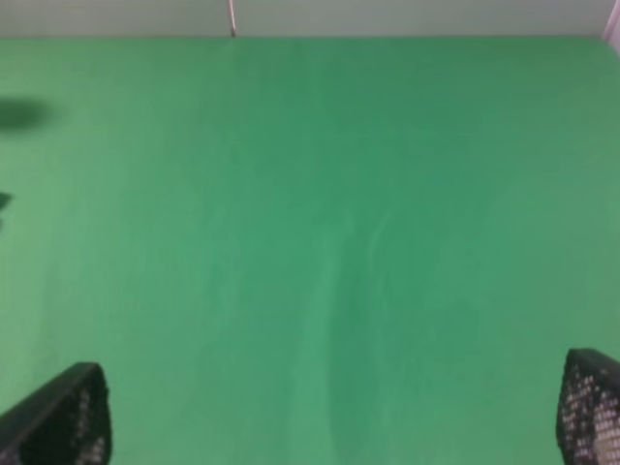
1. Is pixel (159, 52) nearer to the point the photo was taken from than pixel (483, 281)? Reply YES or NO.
NO
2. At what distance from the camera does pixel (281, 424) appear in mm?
Roughly 360 millimetres.
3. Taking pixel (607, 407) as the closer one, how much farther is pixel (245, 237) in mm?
Roughly 367 millimetres farther from the camera.
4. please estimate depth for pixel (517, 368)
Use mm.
Maybe 388 millimetres.
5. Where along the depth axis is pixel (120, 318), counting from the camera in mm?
Looks like 408 millimetres.
